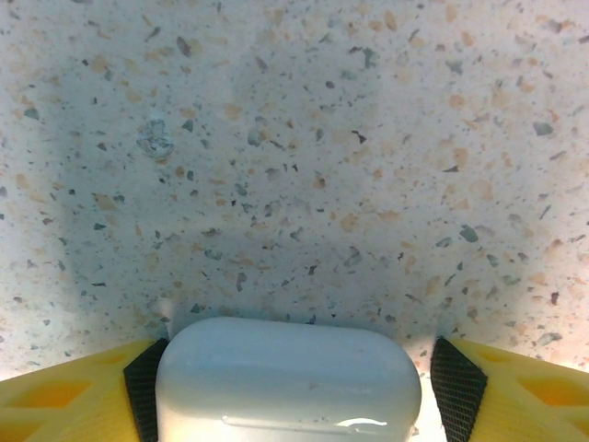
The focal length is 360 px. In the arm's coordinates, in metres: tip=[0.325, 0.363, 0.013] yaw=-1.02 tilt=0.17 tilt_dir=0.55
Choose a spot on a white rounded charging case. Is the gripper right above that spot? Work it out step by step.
White rounded charging case: at (287, 377)
Spot straight below the gripper: (301, 358)
Error right in the image ~ -0.003 m
Error up in the image ~ 0.007 m (measured in the arm's xy plane; from this camera angle, the point appears below the landing spot)
Image right, in the arm's axes = (cos(yaw), sin(yaw)) = (cos(-1.02), sin(-1.02)) = (0.523, -0.852)
Image up, in the arm's axes = (-sin(yaw), cos(yaw)) = (0.852, 0.523)
Move = error right * image right + error up * image up = -0.003 * (0.523, -0.852) + 0.007 * (0.852, 0.523) = (0.004, 0.006) m
Goal = tip + move = (0.325, 0.363) + (0.004, 0.006) = (0.329, 0.369) m
Distance to move = sqrt(0.004**2 + 0.006**2) = 0.007 m
Lined up (within 0.02 m)? 0.007 < 0.02, so yes
